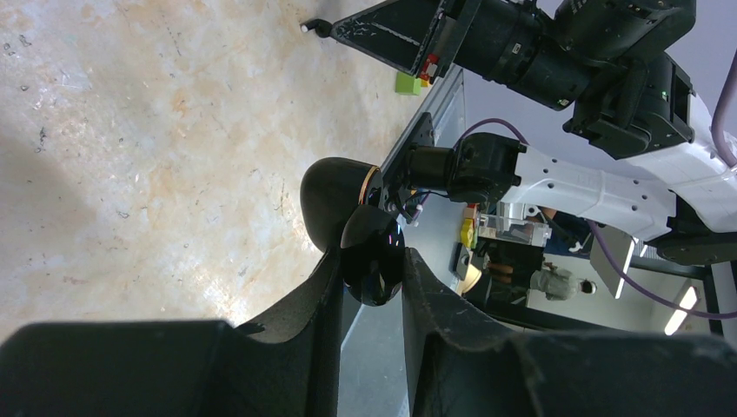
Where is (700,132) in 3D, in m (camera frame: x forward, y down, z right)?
(0.315, -0.065, 0.277)

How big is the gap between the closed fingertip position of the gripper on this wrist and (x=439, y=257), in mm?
675

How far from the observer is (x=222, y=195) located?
0.263 metres

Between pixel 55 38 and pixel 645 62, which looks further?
pixel 645 62

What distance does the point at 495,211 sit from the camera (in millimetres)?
1193

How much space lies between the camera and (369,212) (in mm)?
135

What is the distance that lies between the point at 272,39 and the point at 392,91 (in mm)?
229

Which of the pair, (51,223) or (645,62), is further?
(645,62)

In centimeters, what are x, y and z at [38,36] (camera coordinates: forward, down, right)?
(15.9, -7.4, -14.4)

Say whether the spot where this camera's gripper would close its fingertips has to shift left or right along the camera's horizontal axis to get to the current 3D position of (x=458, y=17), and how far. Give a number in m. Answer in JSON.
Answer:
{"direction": "right", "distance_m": 0.061}

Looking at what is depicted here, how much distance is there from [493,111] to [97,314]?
0.759 meters

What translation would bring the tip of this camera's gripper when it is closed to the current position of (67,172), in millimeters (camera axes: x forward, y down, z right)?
(27, -36, -146)

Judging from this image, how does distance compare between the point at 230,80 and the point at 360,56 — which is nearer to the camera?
the point at 230,80

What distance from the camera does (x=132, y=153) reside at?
202 mm

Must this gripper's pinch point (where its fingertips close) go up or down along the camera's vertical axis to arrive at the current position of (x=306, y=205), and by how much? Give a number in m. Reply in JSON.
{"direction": "up", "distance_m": 0.021}

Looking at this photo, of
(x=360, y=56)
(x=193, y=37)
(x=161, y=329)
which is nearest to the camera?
(x=161, y=329)

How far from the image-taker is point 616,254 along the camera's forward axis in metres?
1.030

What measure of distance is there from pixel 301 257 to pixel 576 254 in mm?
1367

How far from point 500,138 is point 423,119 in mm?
143

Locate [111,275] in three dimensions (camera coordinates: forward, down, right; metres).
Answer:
(0.202, 0.037, -0.143)

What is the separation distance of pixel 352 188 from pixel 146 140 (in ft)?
0.463

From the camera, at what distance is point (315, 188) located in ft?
0.471

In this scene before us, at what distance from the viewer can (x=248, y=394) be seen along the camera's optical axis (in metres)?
0.042

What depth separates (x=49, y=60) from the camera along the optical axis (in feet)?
0.537

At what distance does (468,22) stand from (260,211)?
21.3cm

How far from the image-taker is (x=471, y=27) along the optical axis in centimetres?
28.2

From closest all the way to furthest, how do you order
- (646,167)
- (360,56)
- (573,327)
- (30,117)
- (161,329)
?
(161,329) → (30,117) → (646,167) → (360,56) → (573,327)
